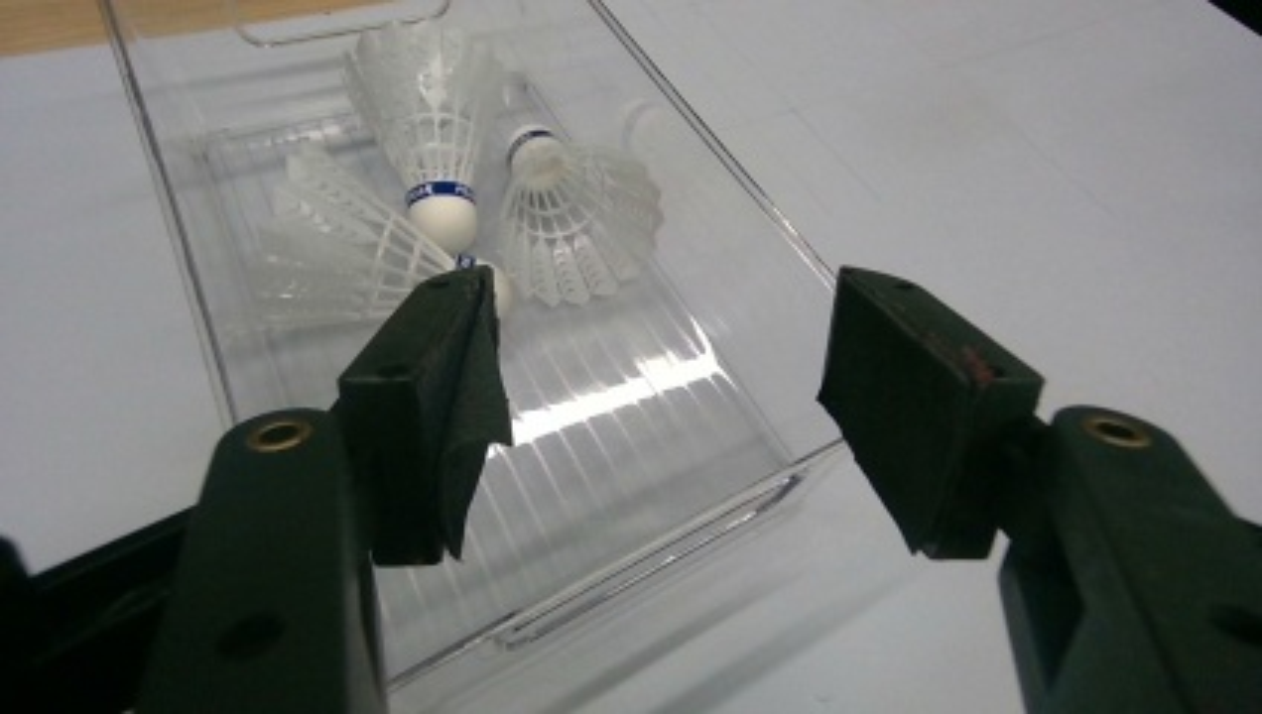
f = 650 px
est. distance the trayed shuttlecock @ (x=581, y=221) to the white plastic shuttlecock @ (x=424, y=75) - 7.9 centimeters
the trayed shuttlecock @ (x=581, y=221) - width - 6.1 centimeters
